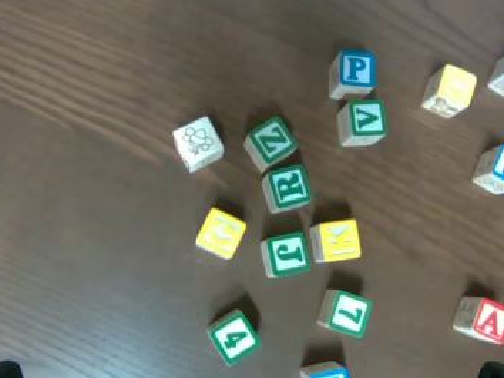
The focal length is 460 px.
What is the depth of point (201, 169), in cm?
38.6
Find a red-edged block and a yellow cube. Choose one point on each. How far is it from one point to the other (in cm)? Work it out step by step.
Red-edged block: pixel (484, 317), depth ≈ 37.0 cm
Yellow cube: pixel (221, 233), depth ≈ 35.2 cm
Gap in the image plane ≈ 22.2 cm
Depth gap = 37.0 − 35.2 = 1.8 cm
Total distance = √(gap in the image plane² + depth gap²) = √(22.2² + 1.8²) = 22.3 cm
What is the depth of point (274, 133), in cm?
36.6
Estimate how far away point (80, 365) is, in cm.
35.8
